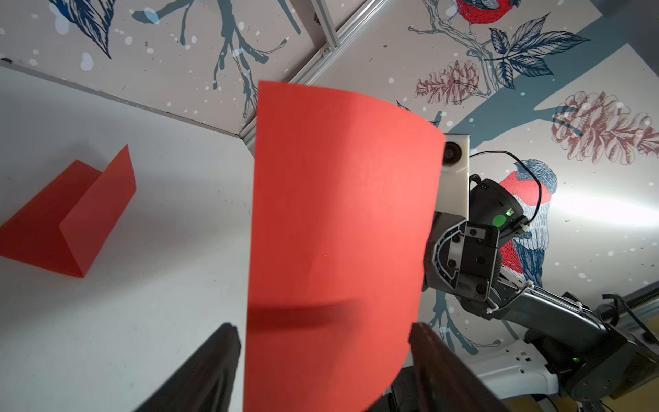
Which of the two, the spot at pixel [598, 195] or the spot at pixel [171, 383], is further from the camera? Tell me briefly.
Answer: The spot at pixel [598, 195], I'd say.
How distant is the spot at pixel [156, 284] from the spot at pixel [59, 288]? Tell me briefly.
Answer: Looks like 8.7 cm.
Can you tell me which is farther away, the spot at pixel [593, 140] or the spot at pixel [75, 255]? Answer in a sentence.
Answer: The more distant is the spot at pixel [593, 140].
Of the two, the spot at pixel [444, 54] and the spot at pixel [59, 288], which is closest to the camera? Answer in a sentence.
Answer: That would be the spot at pixel [59, 288].
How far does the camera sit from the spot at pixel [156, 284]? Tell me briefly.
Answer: Depth: 29.7 cm.
